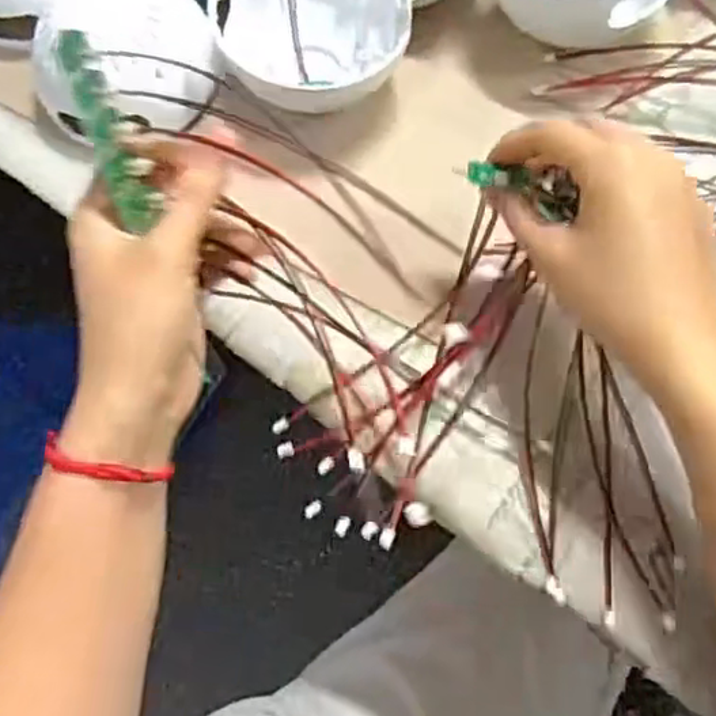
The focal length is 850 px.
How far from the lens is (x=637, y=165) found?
0.350 m

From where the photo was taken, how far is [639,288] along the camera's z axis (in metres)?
0.347

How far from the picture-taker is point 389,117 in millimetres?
524

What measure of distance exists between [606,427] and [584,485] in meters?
0.030

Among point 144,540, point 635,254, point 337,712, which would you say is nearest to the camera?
point 635,254

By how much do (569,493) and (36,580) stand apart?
0.242 m

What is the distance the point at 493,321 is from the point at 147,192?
0.178 meters

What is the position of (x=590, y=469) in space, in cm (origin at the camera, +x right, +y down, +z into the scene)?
(11.2, 5.3, 40.9)

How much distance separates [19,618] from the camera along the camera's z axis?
34.9 centimetres

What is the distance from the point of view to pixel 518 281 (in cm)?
41.8

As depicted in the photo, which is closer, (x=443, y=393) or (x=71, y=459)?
(x=71, y=459)

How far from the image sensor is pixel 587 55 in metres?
0.516

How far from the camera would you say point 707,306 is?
0.346 m

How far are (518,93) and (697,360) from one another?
0.245 meters

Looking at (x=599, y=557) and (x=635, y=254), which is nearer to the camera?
(x=635, y=254)

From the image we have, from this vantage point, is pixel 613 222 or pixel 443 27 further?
pixel 443 27

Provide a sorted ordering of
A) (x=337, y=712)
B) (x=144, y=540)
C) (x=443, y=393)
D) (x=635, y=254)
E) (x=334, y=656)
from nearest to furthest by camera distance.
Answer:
(x=635, y=254) → (x=144, y=540) → (x=443, y=393) → (x=337, y=712) → (x=334, y=656)

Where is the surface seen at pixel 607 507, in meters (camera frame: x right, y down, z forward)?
(0.119, 0.071, 0.404)

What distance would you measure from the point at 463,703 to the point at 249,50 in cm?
46.1

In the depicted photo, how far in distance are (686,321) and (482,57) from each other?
0.264 meters

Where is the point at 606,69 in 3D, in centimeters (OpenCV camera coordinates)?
(15.4, -17.8, 51.6)

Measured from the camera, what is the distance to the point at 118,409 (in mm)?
353

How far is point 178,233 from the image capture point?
0.359 metres
